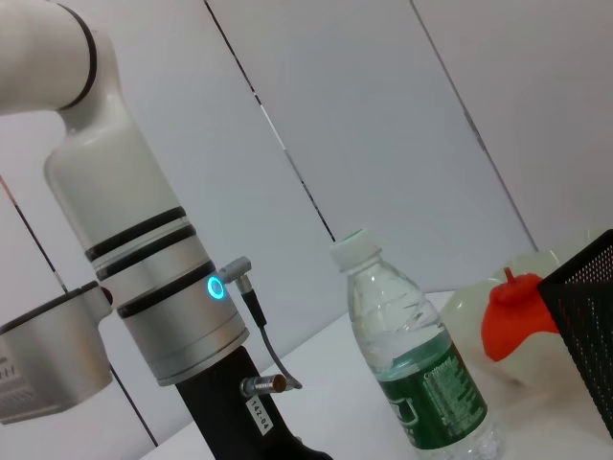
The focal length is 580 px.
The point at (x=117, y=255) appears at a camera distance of 327 mm.
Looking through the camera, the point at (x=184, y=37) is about 930 mm away.
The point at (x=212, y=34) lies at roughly 949 mm from the camera.
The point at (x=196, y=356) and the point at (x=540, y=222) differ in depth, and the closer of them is the point at (x=196, y=356).
